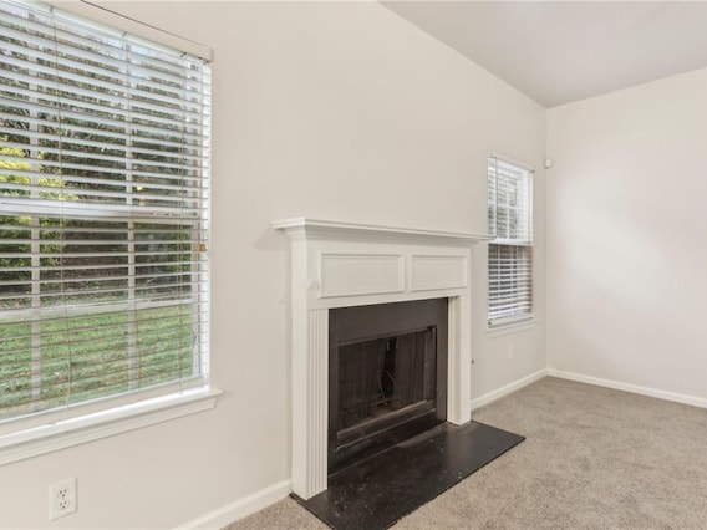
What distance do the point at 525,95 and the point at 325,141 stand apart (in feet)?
8.61

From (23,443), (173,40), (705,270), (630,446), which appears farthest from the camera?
(705,270)

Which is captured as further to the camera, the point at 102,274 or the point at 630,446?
the point at 630,446

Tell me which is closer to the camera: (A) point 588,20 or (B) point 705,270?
(A) point 588,20

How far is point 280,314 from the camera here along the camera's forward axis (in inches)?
82.4

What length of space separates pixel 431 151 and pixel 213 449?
91.3 inches

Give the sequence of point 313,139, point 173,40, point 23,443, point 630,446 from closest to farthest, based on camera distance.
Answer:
point 23,443 < point 173,40 < point 313,139 < point 630,446

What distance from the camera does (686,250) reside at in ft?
11.5

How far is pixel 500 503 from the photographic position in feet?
6.74

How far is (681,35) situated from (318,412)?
3.55 metres

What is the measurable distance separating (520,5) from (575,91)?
1.68m

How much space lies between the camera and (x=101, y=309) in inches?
62.8

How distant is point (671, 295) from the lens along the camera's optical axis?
357 centimetres

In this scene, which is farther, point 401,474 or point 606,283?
point 606,283

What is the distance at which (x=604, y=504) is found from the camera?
80.8 inches

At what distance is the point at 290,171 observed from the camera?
2.13 metres

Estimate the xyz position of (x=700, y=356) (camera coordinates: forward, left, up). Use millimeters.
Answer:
(3449, -2931, -774)

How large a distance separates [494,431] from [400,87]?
7.97 ft

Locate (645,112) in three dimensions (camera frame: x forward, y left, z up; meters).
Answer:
(3.70, -2.64, 1.38)

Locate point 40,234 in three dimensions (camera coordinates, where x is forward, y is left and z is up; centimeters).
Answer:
(147, 111, 11)

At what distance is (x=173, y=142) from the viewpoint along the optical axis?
1.76 meters

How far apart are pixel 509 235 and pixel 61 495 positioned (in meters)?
3.63

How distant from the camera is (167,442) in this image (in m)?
1.74
